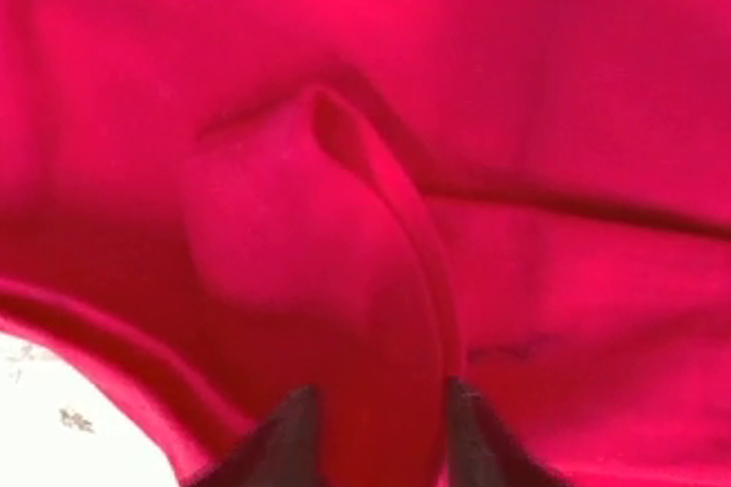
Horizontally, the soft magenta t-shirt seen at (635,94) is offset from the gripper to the right.
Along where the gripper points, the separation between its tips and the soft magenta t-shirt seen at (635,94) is 3.8 centimetres.
